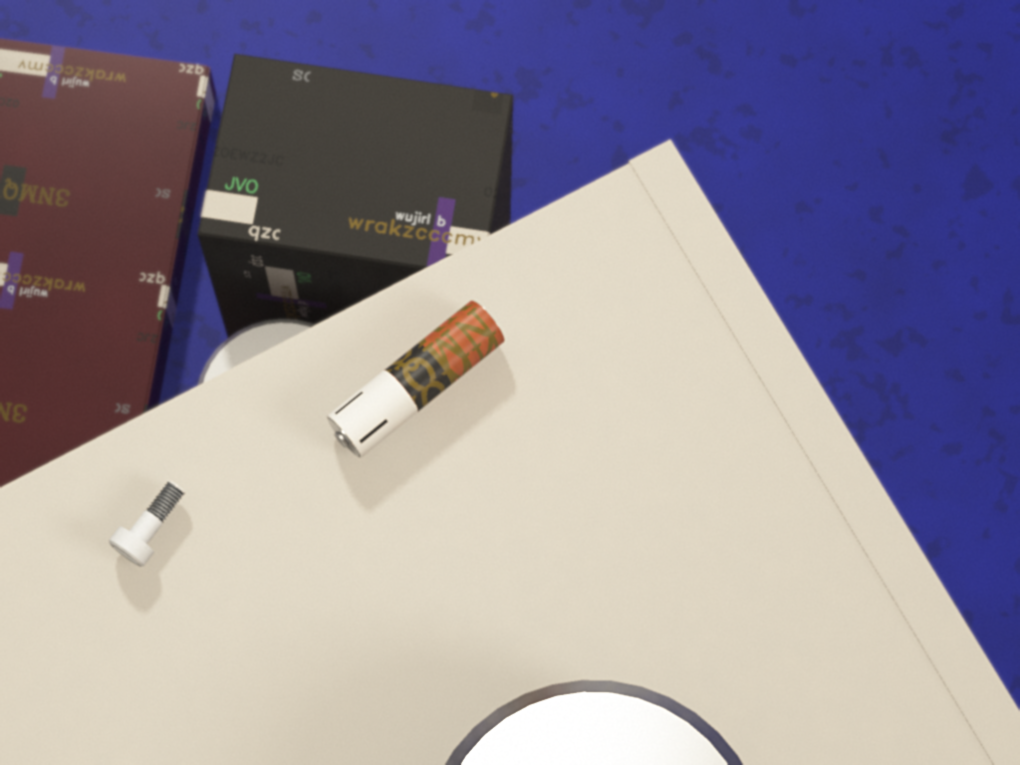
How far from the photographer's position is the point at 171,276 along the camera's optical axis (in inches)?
41.23

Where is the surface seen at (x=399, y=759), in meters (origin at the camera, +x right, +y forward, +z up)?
(-0.028, 0.702, -0.096)

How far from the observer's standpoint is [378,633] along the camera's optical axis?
0.712 meters

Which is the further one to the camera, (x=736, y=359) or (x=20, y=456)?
(x=20, y=456)

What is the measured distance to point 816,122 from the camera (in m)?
1.094

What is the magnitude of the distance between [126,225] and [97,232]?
11mm

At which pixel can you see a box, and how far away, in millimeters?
(345, 185), 894 millimeters

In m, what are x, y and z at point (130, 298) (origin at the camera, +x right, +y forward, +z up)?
(-0.144, 1.042, 0.032)

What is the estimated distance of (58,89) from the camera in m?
1.067

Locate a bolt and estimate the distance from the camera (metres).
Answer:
(146, 526), 0.711 metres

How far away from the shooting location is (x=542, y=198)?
1084 mm

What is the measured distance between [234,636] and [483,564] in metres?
0.067

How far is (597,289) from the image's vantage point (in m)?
0.740

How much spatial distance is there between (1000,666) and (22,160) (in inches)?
16.52

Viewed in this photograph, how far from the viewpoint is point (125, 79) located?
3.506 feet

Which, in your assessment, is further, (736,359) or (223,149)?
(223,149)

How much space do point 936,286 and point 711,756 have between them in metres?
0.442

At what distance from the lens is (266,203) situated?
89.2 cm

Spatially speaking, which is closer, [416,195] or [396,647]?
[396,647]
